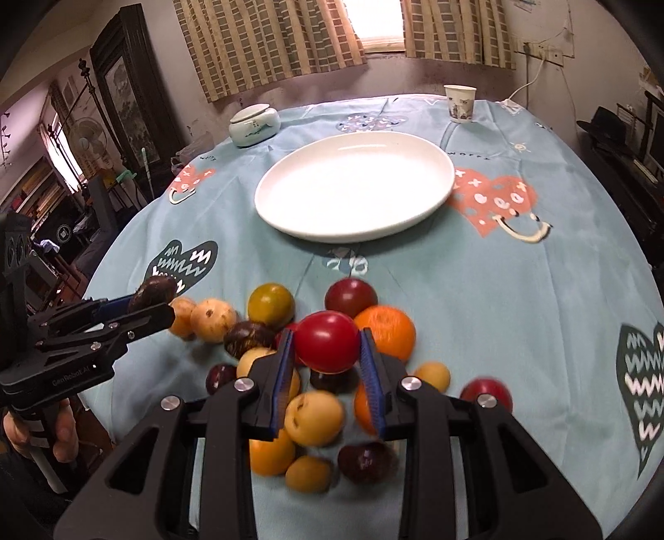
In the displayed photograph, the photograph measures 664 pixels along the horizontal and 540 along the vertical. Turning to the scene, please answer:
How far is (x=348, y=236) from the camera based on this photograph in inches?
8.97

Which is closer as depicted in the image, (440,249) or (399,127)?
(440,249)

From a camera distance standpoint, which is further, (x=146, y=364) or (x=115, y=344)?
(x=146, y=364)

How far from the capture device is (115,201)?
215.4 cm

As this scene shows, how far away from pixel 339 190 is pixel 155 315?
0.26m

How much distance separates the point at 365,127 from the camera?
1.586ft

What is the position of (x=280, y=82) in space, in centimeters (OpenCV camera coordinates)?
(-24.4, -96.3, 102.4)

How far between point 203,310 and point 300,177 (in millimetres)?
243

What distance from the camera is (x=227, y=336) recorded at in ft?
0.60

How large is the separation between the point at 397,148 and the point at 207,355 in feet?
1.21

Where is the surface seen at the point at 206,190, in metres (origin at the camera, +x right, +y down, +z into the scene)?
(-0.239, -0.160, 0.444)

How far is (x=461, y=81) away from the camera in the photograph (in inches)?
30.49

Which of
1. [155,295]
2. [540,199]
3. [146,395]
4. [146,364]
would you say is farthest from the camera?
[540,199]

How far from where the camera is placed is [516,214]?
9.30 inches

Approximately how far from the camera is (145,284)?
14.9cm

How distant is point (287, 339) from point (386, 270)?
0.479 feet

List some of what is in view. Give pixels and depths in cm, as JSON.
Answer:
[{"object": "red fruit", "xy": [327, 348], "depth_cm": 10.7}, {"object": "lidded celadon jar", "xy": [254, 124], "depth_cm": 51.9}, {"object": "paper cup", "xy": [458, 102], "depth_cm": 39.5}, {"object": "dark fruit", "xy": [153, 291], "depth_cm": 14.7}, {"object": "bare white plate", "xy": [353, 185], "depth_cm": 32.6}]

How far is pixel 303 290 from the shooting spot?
0.24 metres
